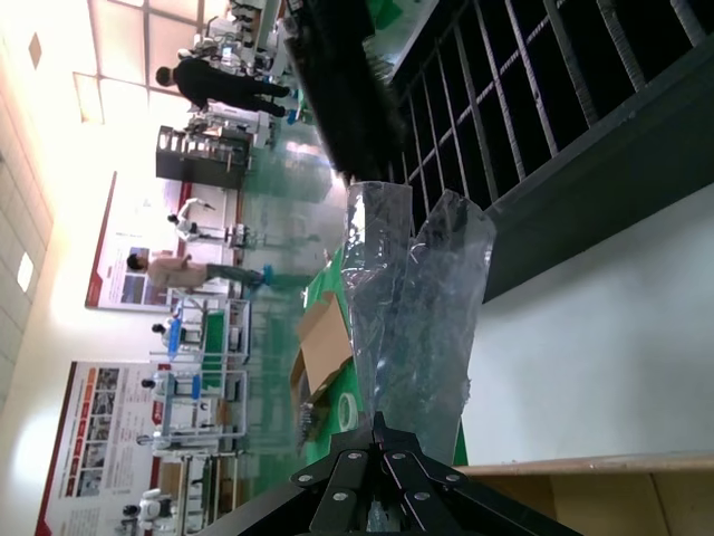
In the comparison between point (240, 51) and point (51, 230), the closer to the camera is point (240, 51).
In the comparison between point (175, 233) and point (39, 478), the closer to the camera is point (39, 478).
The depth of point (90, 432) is six hundred fifty-four centimetres.
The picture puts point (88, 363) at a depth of six hundred eighty-three centimetres.
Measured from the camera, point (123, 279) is seven hundred thirty-eight centimetres away.
